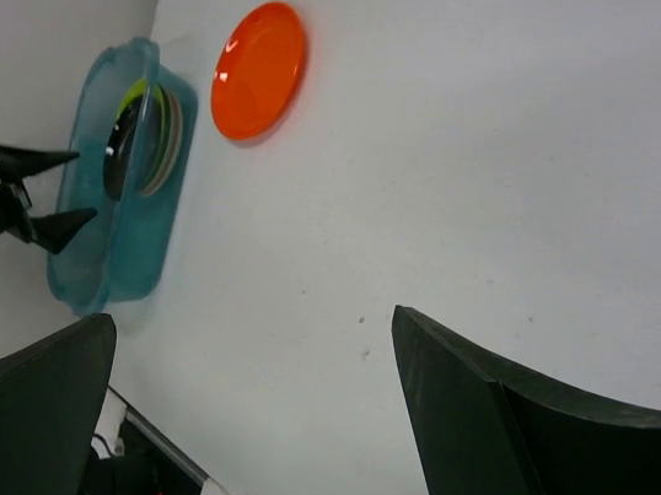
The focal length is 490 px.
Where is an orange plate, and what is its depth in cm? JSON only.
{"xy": [261, 64], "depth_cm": 52.5}
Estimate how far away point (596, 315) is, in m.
0.264
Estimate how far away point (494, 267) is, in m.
0.311
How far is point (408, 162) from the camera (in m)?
0.372
